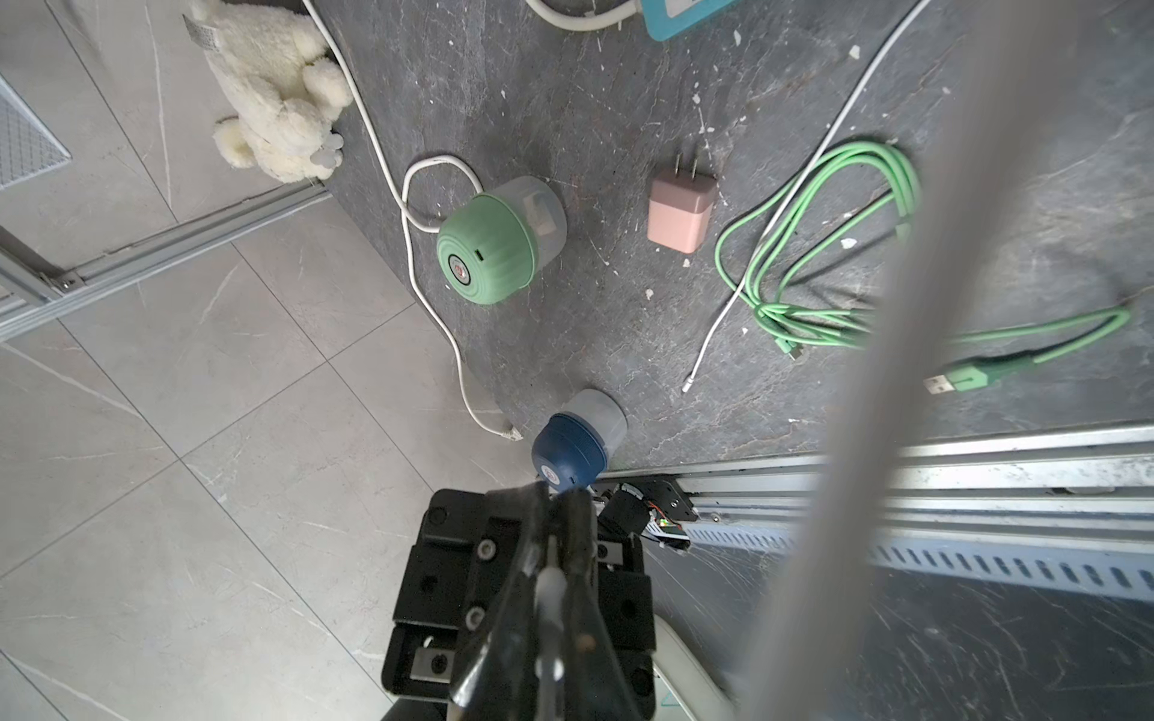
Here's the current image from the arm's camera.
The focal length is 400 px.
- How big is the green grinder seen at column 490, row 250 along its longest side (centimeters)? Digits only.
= 12.8
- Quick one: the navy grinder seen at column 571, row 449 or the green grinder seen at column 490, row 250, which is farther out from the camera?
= navy grinder
